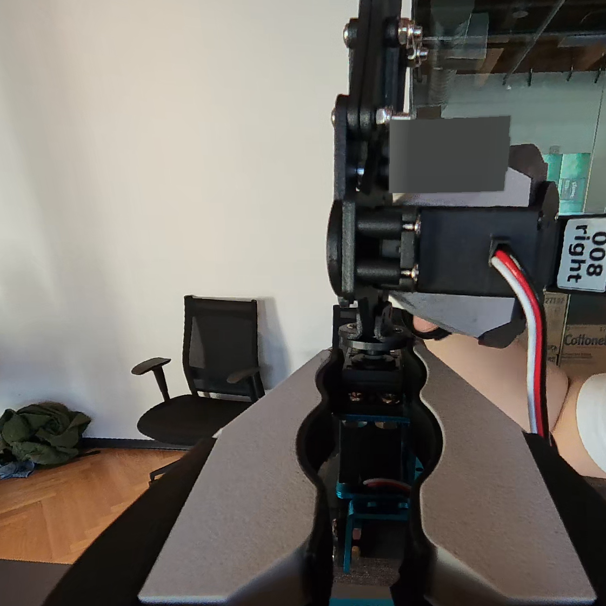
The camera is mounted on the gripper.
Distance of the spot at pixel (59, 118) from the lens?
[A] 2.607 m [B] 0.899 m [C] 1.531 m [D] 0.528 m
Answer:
[A]
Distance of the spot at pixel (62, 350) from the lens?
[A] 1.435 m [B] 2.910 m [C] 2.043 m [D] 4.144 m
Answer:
[B]
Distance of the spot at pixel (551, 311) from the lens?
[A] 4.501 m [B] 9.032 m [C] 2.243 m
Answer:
[C]
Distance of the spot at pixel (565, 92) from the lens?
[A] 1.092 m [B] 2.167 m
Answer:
[B]
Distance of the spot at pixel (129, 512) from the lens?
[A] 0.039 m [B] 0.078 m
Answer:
[B]
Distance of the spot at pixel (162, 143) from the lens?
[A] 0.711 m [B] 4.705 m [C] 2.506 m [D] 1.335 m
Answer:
[C]
